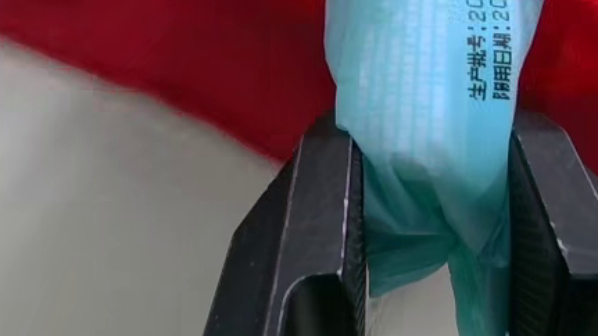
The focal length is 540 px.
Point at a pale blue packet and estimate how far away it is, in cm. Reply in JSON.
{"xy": [436, 34], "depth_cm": 7.4}
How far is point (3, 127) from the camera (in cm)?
12.8
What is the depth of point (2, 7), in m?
0.135
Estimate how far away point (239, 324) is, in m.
0.056
